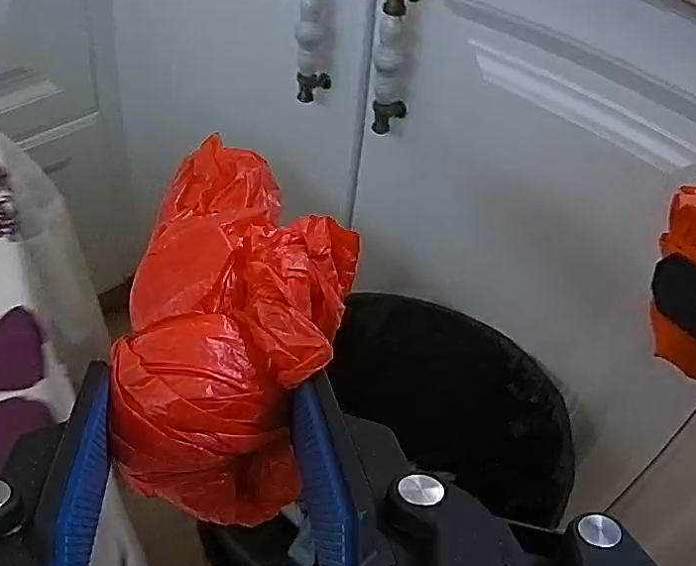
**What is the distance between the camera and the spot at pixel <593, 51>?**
About 0.330 m.

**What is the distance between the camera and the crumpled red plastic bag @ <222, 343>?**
About 0.106 m.

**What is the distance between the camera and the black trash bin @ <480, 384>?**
About 0.497 m.

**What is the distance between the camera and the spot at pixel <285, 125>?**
About 0.552 m.

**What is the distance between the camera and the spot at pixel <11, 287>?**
About 0.225 m.

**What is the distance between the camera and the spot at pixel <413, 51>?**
About 0.419 m.

